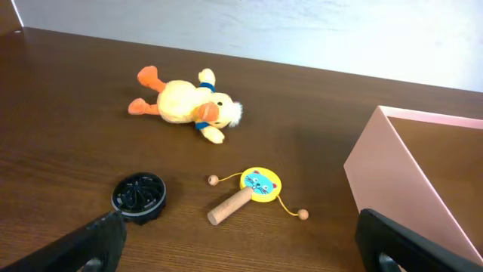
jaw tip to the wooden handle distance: 16.2 cm
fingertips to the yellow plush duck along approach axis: 25.1 cm
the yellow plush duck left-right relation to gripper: left
